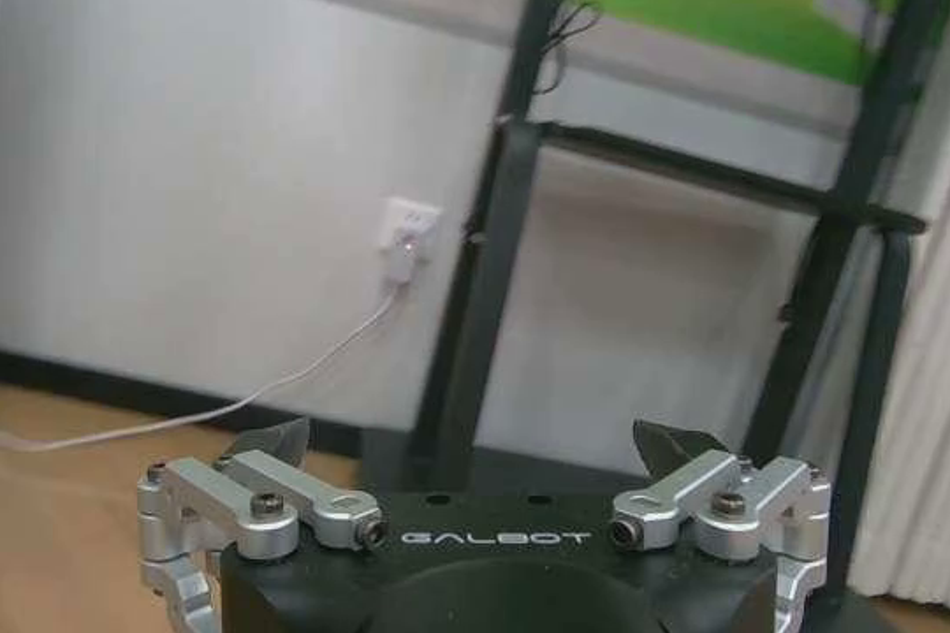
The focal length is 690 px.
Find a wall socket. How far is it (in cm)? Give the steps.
Location: (409, 218)
Opposite edges: (383, 221), (437, 235)
Size in pixels = √((437 − 383)² + (235 − 221)²) = 56 px
Real size ≈ 8.8 cm
Distance = focal length × real size / size in pixels = 690 × 8.8 / 56 = 108.4 cm
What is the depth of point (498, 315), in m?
0.813
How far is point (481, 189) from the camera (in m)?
0.939
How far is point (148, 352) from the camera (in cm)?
109.7
